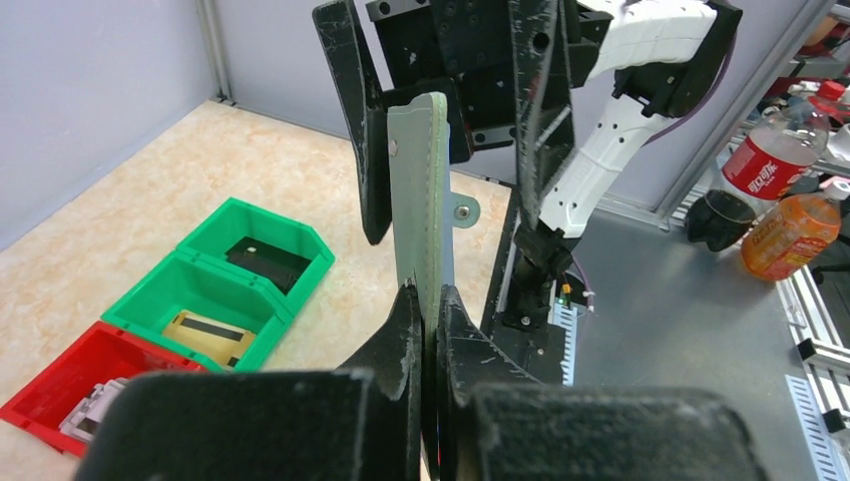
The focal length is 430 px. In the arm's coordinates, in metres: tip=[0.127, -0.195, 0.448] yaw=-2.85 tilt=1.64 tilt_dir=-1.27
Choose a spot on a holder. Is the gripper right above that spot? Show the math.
Holder: at (429, 180)
Spot straight below the gripper: (432, 296)
Gap right in the image ~ -0.005 m
Gap up in the image ~ -0.003 m
Image right, in the arm's axes = (cos(yaw), sin(yaw)) = (cos(-2.85), sin(-2.85)) = (-0.958, -0.287)
Image up, in the arm's axes = (-sin(yaw), cos(yaw)) = (0.287, -0.958)
Move = gap right * image right + gap up * image up = -0.005 * (-0.958, -0.287) + (-0.003) * (0.287, -0.958) = (0.004, 0.004) m
Goal = tip + move = (0.127, -0.195) + (0.004, 0.004) = (0.131, -0.191) m
Length of the move = sqrt(0.004**2 + 0.004**2) = 0.006 m
Lined up (within 0.02 m)? 0.006 < 0.02, so yes
